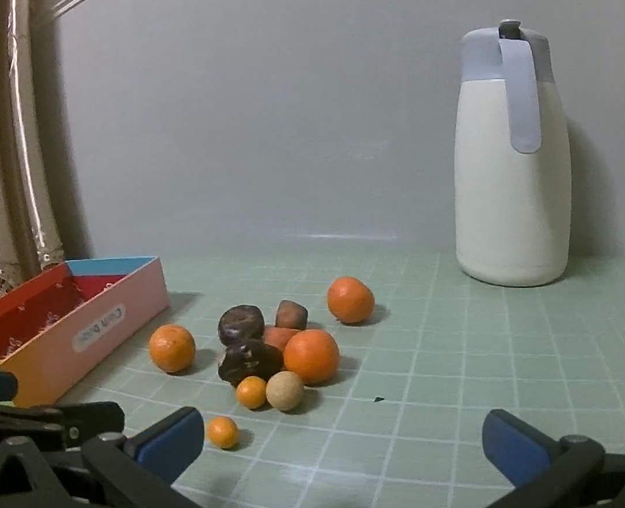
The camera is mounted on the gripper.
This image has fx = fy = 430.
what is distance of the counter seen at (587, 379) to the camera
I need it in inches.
Around 9.5 in.
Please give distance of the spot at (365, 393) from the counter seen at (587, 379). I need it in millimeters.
Around 156 mm.
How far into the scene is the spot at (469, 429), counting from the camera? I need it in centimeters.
Around 22.2 cm.
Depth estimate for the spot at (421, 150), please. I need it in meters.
Around 0.530 m.
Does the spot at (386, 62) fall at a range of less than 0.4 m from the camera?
Nope.
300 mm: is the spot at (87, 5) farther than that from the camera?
Yep.
